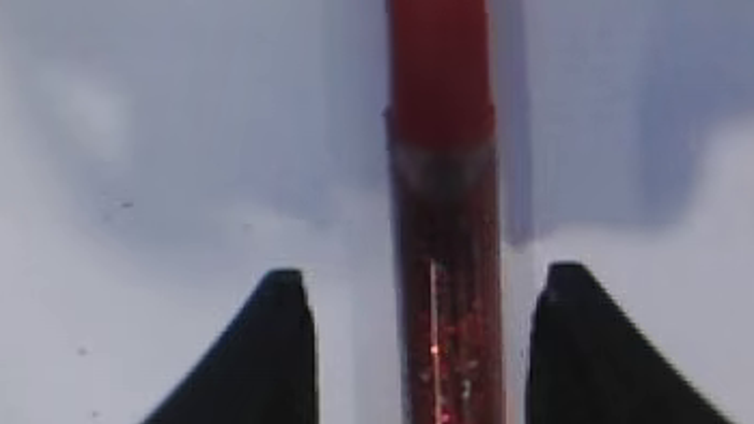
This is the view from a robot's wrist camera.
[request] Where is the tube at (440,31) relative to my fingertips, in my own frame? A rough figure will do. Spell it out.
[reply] Right by zero inches / up by one inch / forward by one inch.
